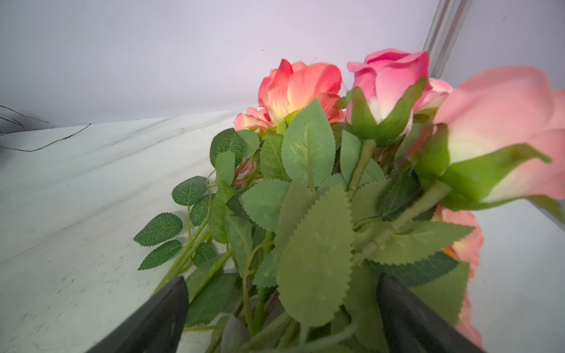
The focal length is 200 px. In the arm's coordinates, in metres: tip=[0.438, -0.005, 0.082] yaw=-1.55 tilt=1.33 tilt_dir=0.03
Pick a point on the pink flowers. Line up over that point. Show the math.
Pink flowers: pixel (389, 80)
Going straight down, the gripper lands at: (285, 328)
Error right in the image ≈ 0.068 m
Error up in the image ≈ 0.083 m
Image right, in the arm's axes = (cos(yaw), sin(yaw)) = (cos(-1.55), sin(-1.55)) = (0.021, -1.000)
Image up, in the arm's axes = (-sin(yaw), cos(yaw)) = (1.000, 0.021)
Move = error right * image right + error up * image up = 0.068 * (0.021, -1.000) + 0.083 * (1.000, 0.021) = (0.084, -0.066) m
Goal = tip + move = (0.438, -0.005) + (0.084, -0.066) = (0.522, -0.071) m
Length of the move = sqrt(0.084^2 + (-0.066)^2) = 0.107 m
Lined up already (within 0.02 m)? 0.107 >= 0.02, so no
